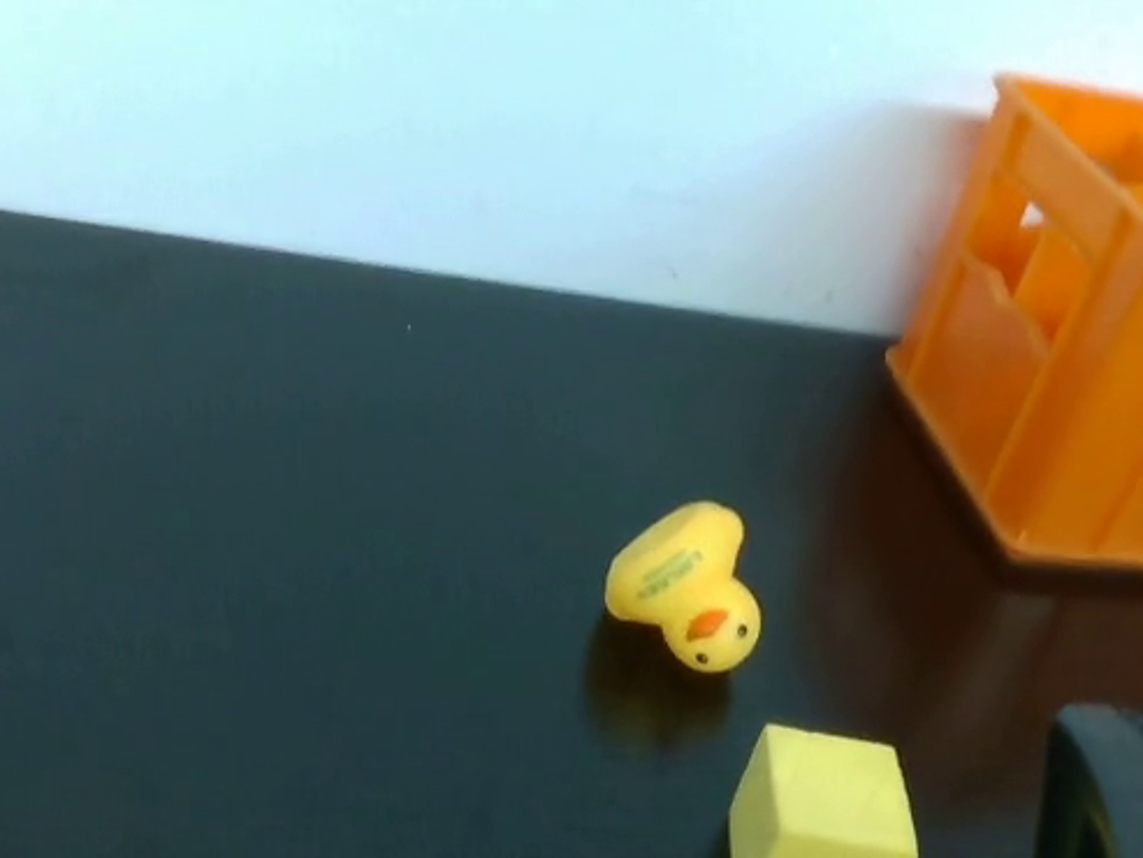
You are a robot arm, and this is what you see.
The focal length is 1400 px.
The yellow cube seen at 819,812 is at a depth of 14 in.
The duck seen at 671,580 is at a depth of 17 in.
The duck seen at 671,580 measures 2 in across.
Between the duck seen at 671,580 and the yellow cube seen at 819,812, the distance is 4 in.
